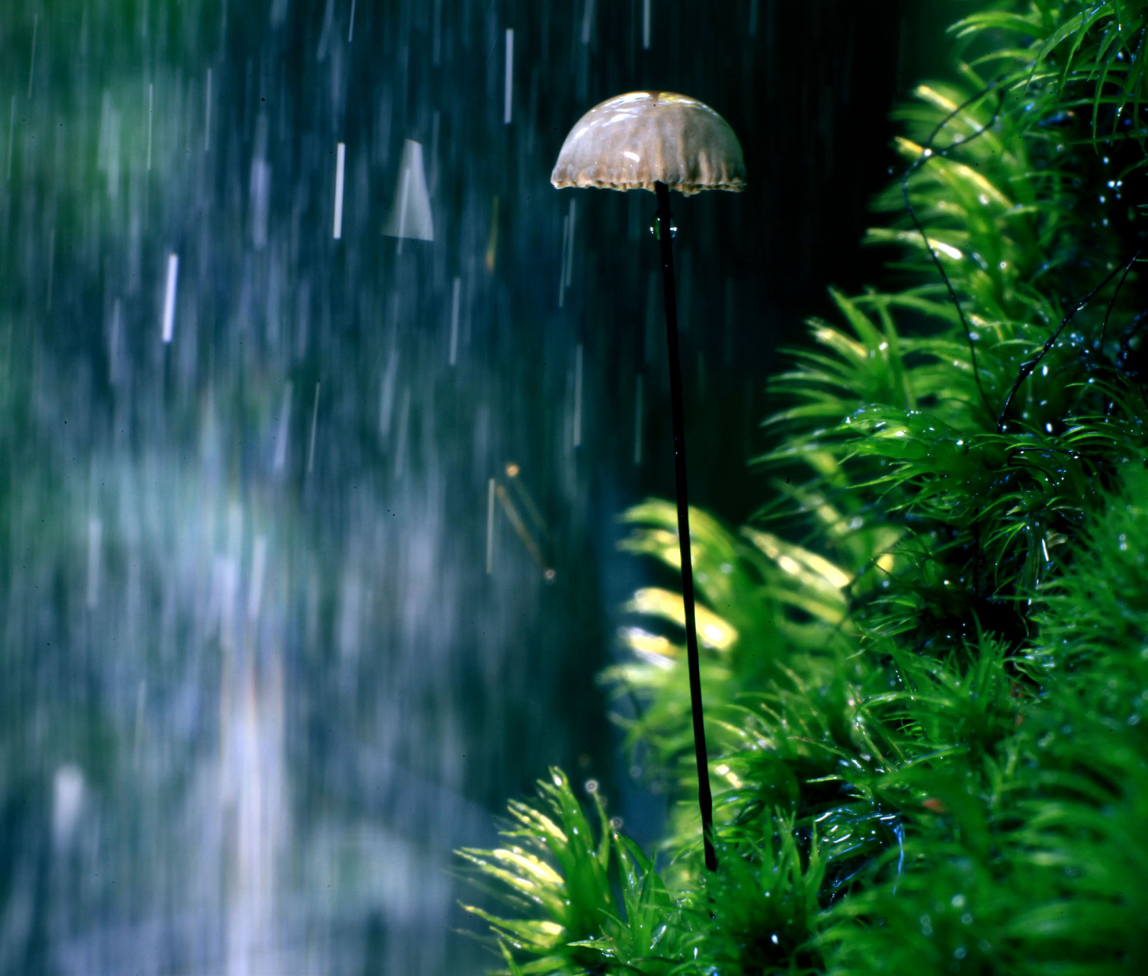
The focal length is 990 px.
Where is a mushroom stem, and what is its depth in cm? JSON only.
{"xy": [683, 526], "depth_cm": 7.5}
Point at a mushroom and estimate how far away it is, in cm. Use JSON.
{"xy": [665, 167], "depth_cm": 7.3}
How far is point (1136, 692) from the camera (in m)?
0.057
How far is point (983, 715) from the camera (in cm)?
6.9
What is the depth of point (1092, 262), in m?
0.096
